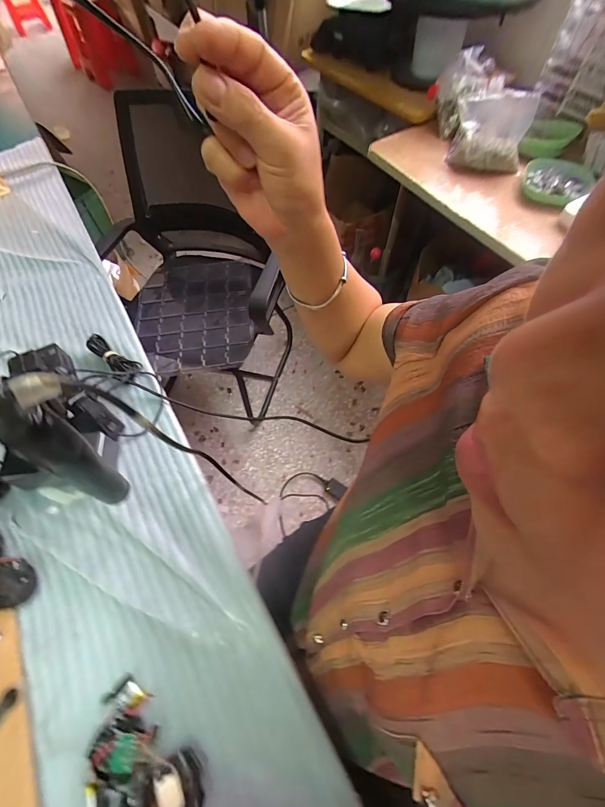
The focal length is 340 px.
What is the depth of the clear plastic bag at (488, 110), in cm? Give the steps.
Edge pixels: (480, 46), (480, 172)
Real size ≈ 28.9 cm
Size in the image = 172 − 46 = 126 px
Depth = focal length × real size / size in the image = 340 × 28.9 / 126 = 78.0 cm
